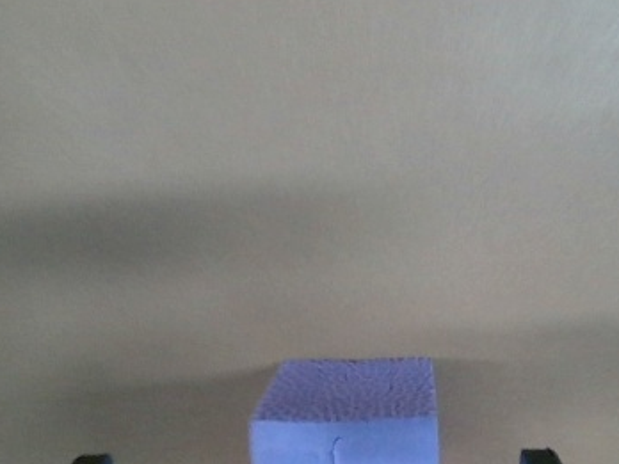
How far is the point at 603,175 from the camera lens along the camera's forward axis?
0.827ft

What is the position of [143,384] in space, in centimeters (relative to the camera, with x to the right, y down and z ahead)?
(-6.7, 6.2, 28.6)

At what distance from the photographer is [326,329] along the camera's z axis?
0.902 ft

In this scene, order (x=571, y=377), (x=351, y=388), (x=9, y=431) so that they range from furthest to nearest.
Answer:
(x=9, y=431) → (x=571, y=377) → (x=351, y=388)

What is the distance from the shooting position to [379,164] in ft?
0.86

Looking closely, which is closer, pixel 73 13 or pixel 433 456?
pixel 433 456

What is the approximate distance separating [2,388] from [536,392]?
0.22m

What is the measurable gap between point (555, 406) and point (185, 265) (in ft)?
0.52

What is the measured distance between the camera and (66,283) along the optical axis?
28.7 cm

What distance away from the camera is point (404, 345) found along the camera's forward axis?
10.74 inches

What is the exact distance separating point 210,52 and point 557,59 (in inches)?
5.18

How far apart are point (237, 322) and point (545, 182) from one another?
0.434ft

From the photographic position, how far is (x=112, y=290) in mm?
284

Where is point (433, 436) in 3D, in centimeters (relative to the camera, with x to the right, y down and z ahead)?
(3.9, 6.4, 21.4)

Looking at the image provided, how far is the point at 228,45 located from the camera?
265 mm

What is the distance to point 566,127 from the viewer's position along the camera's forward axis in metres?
0.25

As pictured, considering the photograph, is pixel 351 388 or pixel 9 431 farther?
pixel 9 431

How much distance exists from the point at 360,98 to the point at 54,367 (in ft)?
0.54

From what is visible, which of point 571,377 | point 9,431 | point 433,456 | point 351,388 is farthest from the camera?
point 9,431

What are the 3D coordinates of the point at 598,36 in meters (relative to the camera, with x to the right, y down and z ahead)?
(0.107, -0.073, 0.245)

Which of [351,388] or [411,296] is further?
[411,296]

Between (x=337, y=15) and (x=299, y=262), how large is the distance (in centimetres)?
9.6

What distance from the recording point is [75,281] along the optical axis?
0.939 feet
